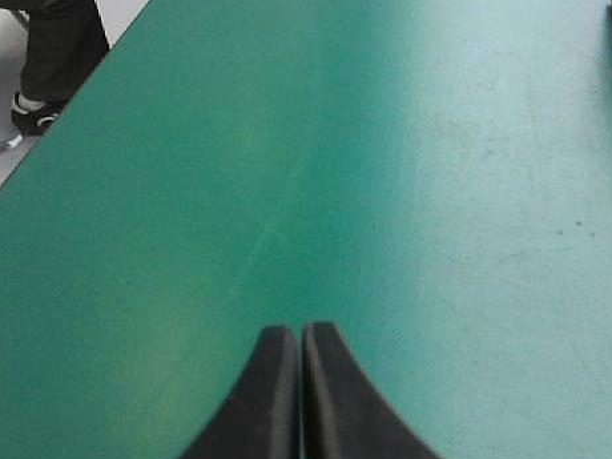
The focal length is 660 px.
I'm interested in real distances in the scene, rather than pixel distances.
measured distance the point at (296,112) to the point at (353,213) - 12 cm
the point at (603,12)–the point at (104,389) distance - 48 cm
viewer distance to the point at (104,389) - 31 cm
further back: the point at (296,112) or the point at (333,391) - The point at (296,112)
farther of the point at (542,434) and the point at (355,160) - The point at (355,160)
the point at (353,213) distance from viewpoint - 38 cm
line length the point at (333,391) to the point at (355,160) - 33 cm
